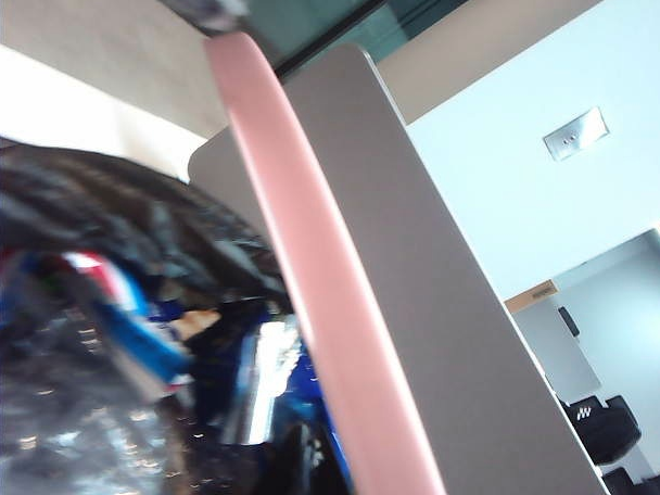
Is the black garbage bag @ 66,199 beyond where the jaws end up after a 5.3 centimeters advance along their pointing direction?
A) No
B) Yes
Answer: B
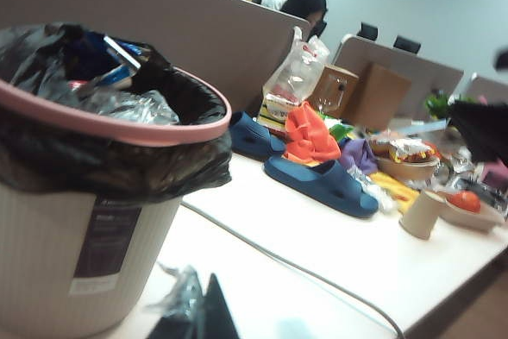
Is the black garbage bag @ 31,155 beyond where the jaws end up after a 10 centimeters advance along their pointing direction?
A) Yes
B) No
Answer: A
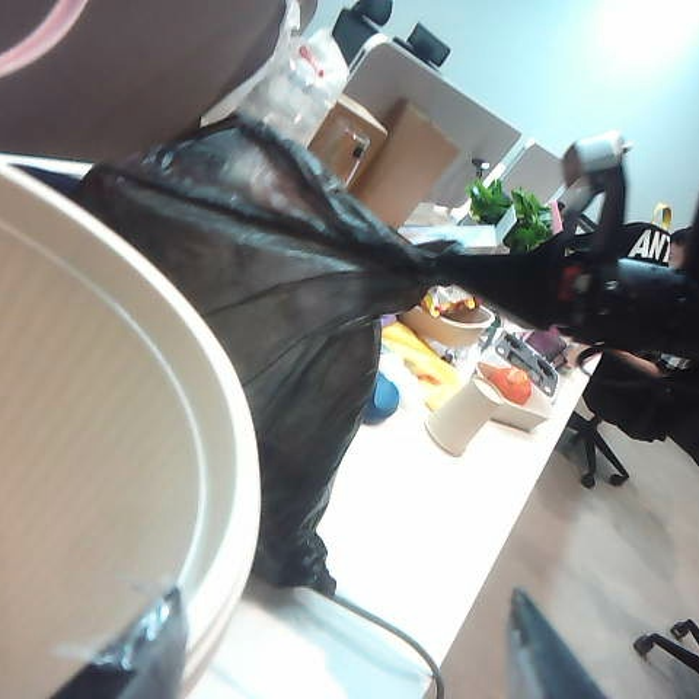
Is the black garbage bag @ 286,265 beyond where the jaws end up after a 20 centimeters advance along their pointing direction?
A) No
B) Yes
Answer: B
